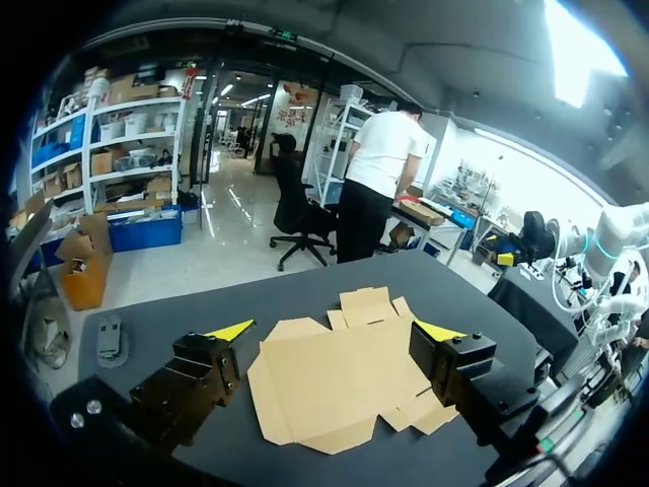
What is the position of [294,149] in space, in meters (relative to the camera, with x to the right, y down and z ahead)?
(-0.274, -0.710, 1.364)

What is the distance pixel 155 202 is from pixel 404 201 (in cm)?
241.8

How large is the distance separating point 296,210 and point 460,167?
4252 mm

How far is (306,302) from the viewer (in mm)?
468

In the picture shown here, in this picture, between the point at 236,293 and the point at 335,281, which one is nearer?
the point at 236,293

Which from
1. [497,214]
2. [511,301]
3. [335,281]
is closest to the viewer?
[335,281]

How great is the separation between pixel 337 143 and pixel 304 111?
745 mm

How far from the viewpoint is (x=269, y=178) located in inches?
177.31

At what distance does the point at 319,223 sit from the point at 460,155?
418.5cm

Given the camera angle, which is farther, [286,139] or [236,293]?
[286,139]

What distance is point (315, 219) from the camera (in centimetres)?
175.7

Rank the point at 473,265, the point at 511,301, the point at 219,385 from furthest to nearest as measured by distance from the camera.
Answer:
the point at 473,265 → the point at 511,301 → the point at 219,385

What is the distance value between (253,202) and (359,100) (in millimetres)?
2167

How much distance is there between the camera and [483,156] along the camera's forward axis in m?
3.497

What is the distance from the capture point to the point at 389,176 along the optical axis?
1.258 m

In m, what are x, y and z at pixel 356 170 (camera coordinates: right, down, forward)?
(0.148, -0.518, 1.315)

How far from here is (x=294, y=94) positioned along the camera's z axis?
7.702 feet

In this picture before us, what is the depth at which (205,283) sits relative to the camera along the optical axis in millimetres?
1375

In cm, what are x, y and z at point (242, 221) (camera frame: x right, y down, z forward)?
(-107.9, -34.6, 236.6)

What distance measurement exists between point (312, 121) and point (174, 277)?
107.39 inches

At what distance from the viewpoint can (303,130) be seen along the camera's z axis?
108.75 inches

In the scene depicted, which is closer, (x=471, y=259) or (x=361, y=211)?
(x=361, y=211)

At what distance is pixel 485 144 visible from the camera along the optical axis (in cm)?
338.7
